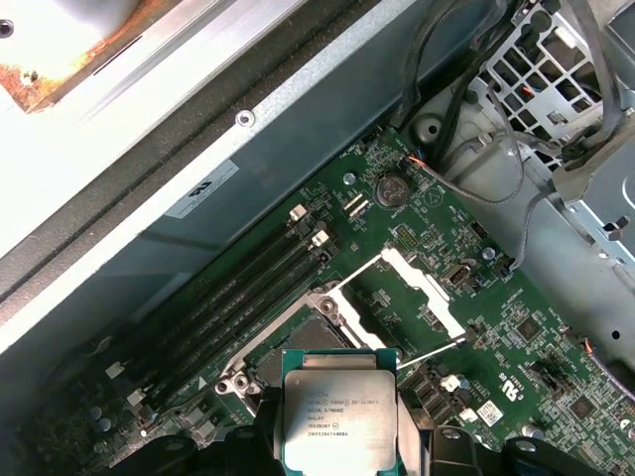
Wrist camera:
distance camera to point 77,217 ... 9.9 cm
larger camera distance point 534,139 or point 449,435 ... Point 534,139
direct distance point 194,223–the cpu cover at 427,290 ... 14.7 cm
point 74,356 behind point 616,136 (depth) ... 3.2 cm
the cpu cover at 427,290 to point 43,263 depth separation ... 14.5 cm
camera range to point 194,223 ... 16.9 cm
3D dist point 74,356 to point 616,136 ... 30.0 cm
true distance point 43,263 to point 534,139 ... 26.0 cm
